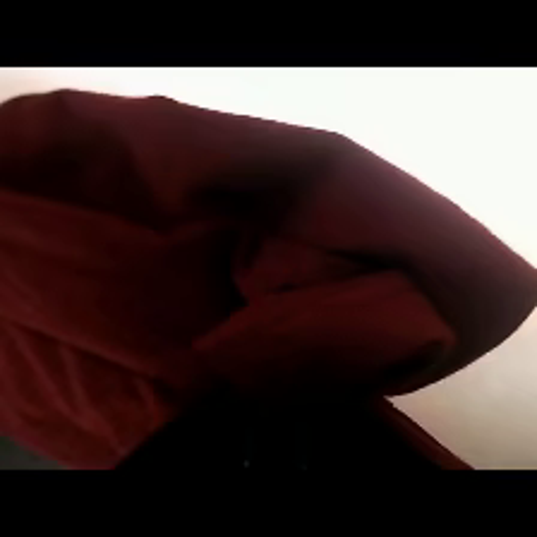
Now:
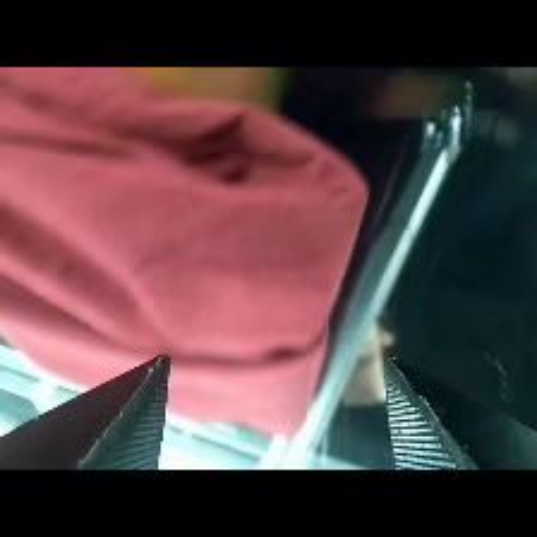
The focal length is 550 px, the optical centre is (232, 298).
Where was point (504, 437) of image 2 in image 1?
on the gripper
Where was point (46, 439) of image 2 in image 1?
on the gripper
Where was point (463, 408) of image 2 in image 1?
on the gripper
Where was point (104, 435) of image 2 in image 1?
on the gripper
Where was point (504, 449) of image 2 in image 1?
on the gripper
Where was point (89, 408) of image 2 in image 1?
on the gripper
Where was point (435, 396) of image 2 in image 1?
on the gripper
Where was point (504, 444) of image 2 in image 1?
on the gripper
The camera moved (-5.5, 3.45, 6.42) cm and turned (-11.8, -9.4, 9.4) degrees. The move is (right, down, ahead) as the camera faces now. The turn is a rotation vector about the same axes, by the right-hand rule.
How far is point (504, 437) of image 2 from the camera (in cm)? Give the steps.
Same point in image 1: it moves with the camera, so can't triangulate
Depth ~ 11.9 cm
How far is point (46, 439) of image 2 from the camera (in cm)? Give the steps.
Same point in image 1: it moves with the camera, so can't triangulate
Depth ~ 11.4 cm
